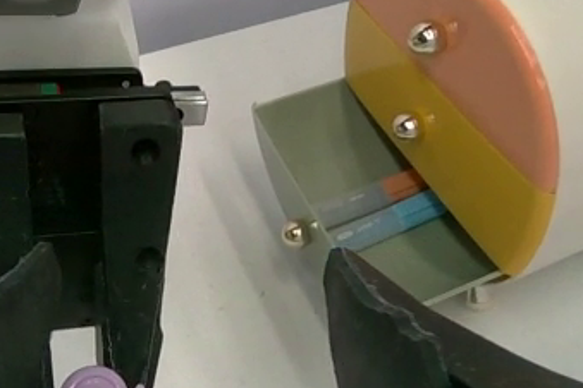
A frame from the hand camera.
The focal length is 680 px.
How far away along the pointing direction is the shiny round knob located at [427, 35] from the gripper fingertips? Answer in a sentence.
The shiny round knob located at [427, 35] lies ahead of the gripper tips, along the gripper axis, by 24.1 cm.
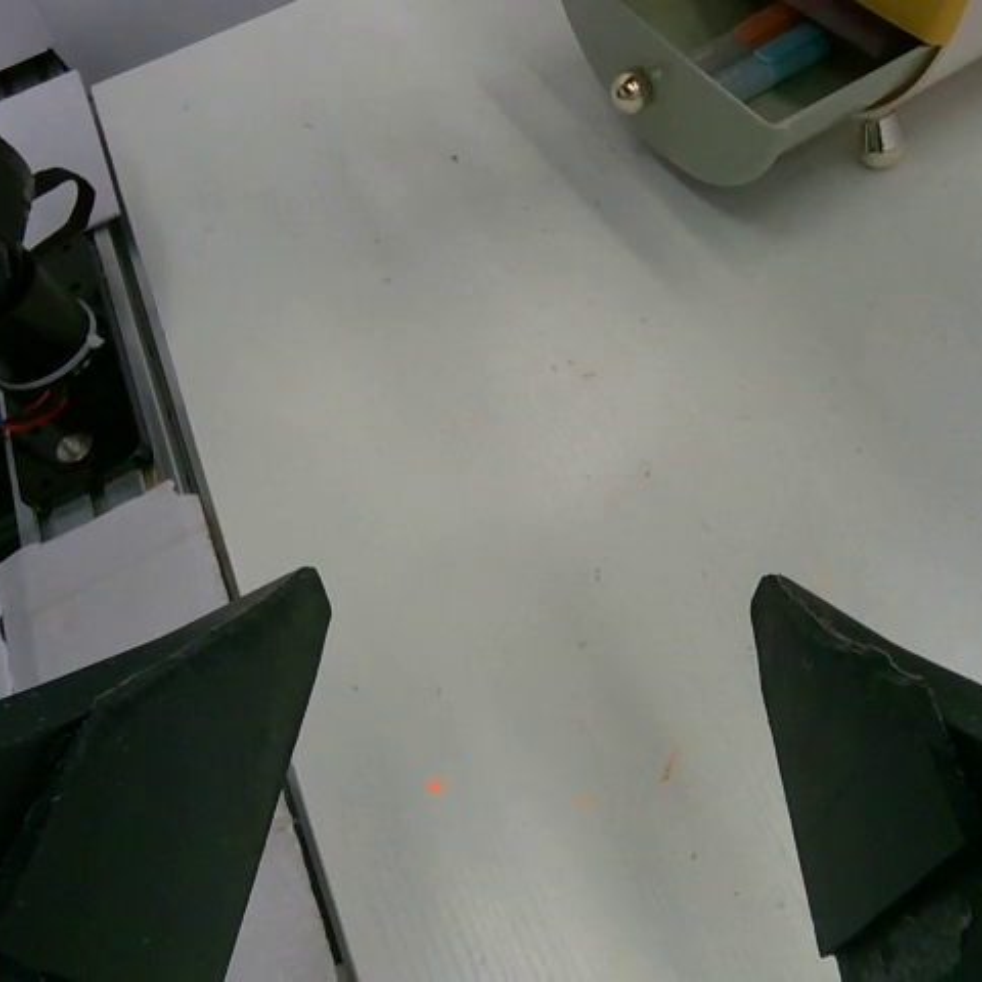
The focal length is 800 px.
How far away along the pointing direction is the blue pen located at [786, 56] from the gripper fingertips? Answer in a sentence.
The blue pen located at [786, 56] lies ahead of the gripper tips, along the gripper axis, by 41.3 cm.
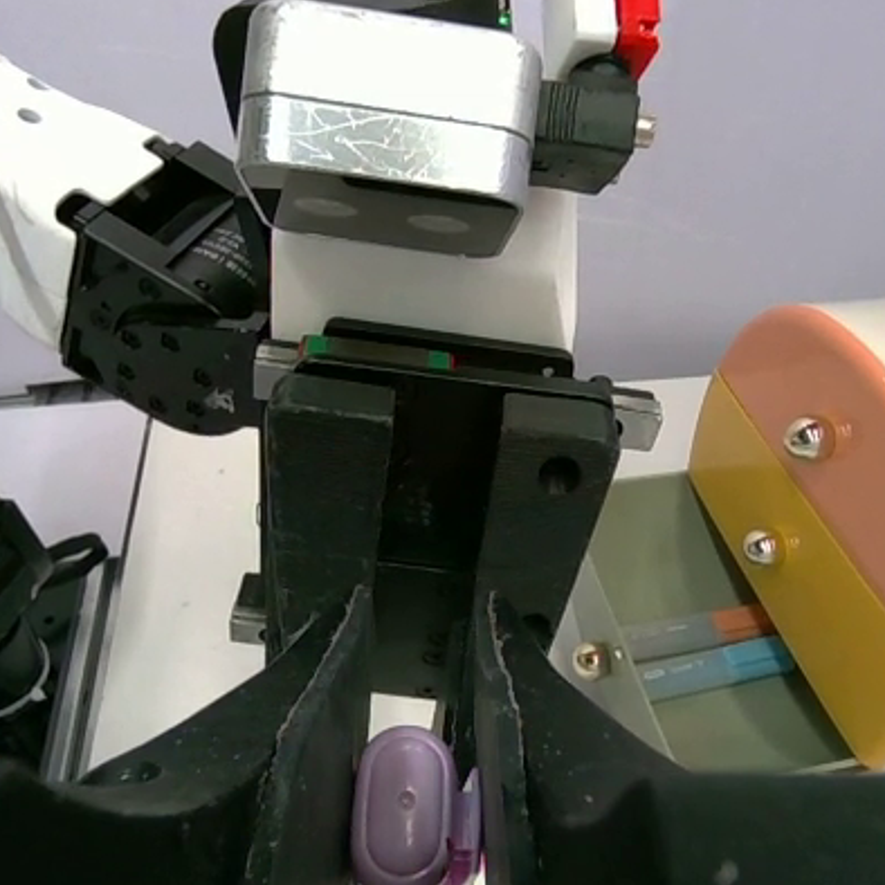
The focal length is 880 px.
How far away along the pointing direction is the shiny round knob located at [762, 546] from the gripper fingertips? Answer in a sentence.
The shiny round knob located at [762, 546] lies ahead of the gripper tips, along the gripper axis, by 20.1 cm.
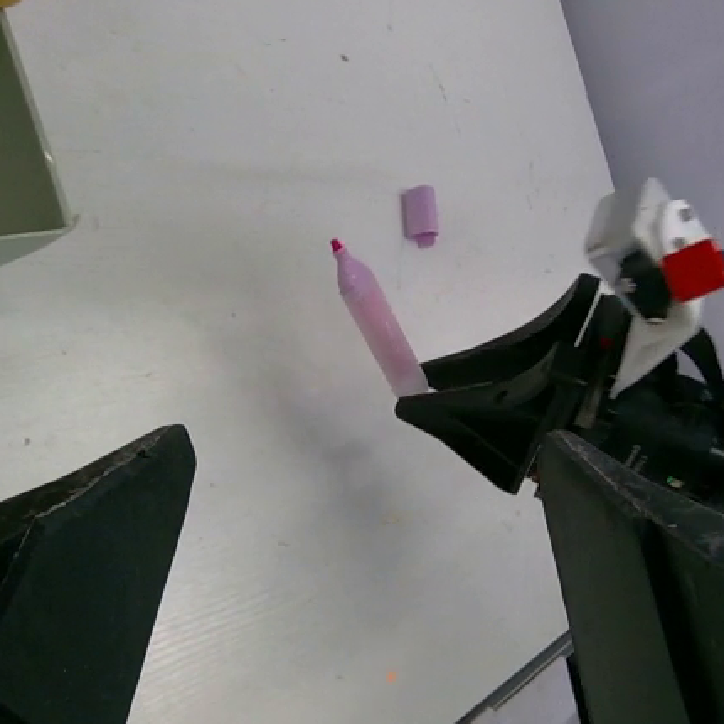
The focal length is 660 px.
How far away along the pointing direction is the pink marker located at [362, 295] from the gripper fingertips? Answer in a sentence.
The pink marker located at [362, 295] lies ahead of the gripper tips, along the gripper axis, by 17.2 cm.
